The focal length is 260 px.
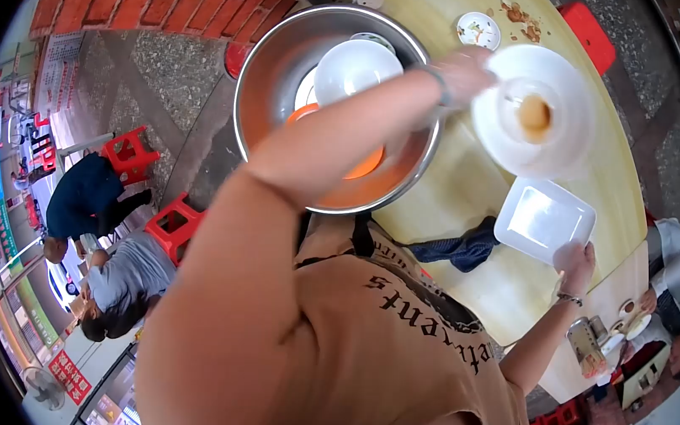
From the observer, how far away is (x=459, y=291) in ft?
2.172

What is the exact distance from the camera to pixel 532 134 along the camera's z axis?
0.263 m

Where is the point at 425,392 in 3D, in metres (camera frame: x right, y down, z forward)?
(0.059, 0.134, 0.149)

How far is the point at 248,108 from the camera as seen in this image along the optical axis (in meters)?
0.531

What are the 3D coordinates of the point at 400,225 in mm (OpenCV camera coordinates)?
(144, 33, 608)

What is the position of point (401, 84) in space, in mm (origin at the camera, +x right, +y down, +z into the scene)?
(57, -124, 224)

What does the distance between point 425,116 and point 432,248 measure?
43.2 cm

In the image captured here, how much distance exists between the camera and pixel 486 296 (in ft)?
2.126

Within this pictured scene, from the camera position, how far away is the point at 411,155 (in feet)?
1.514

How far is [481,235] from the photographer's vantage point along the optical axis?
54.1 centimetres

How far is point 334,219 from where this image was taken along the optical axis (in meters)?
0.595

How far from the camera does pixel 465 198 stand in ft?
1.739

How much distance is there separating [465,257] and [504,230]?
213 mm

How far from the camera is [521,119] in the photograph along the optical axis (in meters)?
0.263
